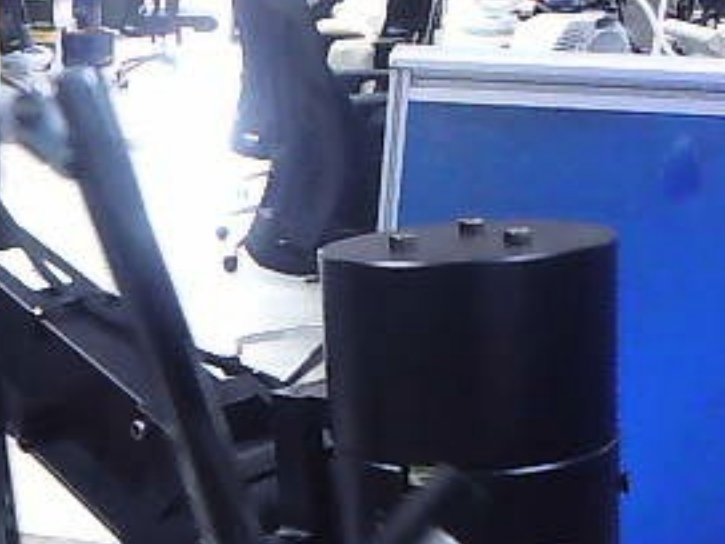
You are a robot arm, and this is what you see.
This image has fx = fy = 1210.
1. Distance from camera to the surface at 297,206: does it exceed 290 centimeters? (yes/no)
Yes.
